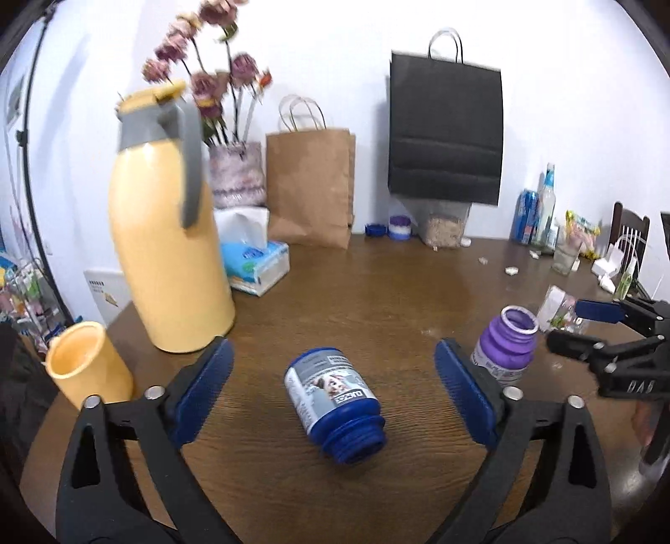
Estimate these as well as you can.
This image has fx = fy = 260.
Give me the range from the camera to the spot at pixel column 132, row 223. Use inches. The depth is 7.8 in.
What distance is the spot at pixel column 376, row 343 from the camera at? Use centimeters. The depth is 31.0 cm.
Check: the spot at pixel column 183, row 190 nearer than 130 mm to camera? No.
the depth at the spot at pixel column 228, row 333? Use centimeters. The depth is 32.0 cm.
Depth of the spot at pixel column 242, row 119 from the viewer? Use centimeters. Maybe 50.8 cm.
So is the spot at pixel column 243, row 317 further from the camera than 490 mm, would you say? No.
